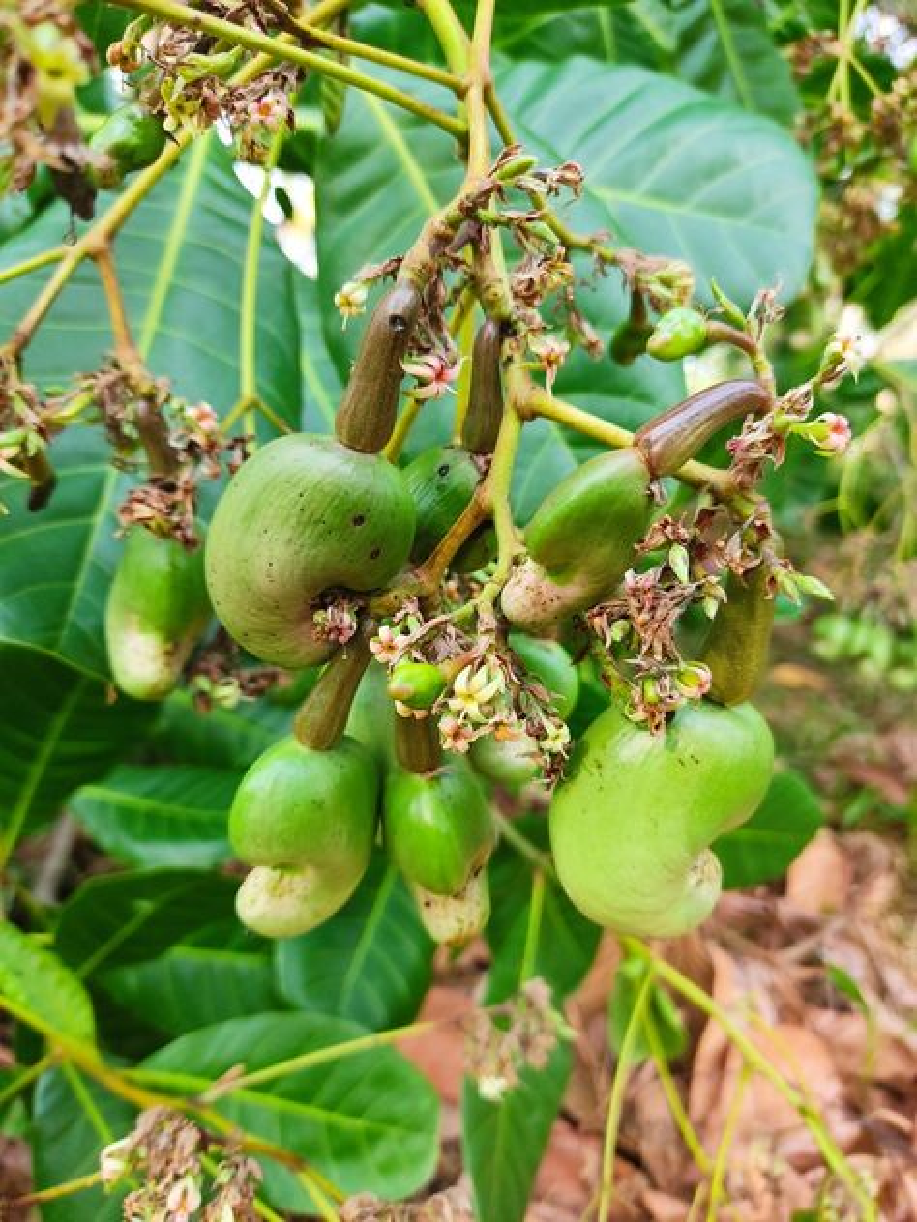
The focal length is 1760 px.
Prompt: check: width of the cluster of cashew fruit at (x=393, y=722) < 2 inches? Reply YES or NO.
Response: NO

Prompt: Between the green cashew apple at (x=612, y=509) and the cluster of cashew fruit at (x=393, y=722), what's the distance? Answer in inches.
Response: 2.3 inches

Prompt: Looking at this photo, is the cluster of cashew fruit at (x=393, y=722) or the green leaf at (x=320, y=1103) farther from where the picture was taken?
Response: The green leaf

